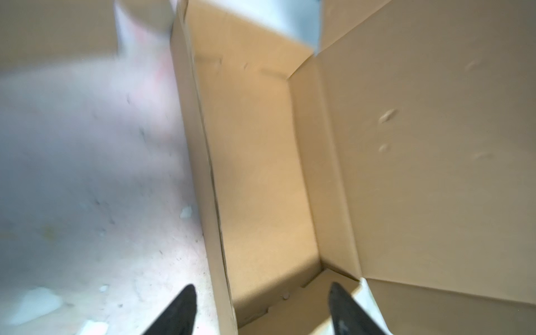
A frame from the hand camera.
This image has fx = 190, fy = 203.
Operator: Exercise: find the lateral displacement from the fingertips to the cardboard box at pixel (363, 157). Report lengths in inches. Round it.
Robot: 5 in right
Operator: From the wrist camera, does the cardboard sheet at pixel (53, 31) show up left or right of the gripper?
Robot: left
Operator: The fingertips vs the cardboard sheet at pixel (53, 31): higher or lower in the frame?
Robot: lower
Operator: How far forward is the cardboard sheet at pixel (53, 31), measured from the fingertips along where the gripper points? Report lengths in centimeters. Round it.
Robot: roughly 11 cm
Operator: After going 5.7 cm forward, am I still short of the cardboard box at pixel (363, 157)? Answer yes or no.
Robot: yes
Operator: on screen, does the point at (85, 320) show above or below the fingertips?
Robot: below
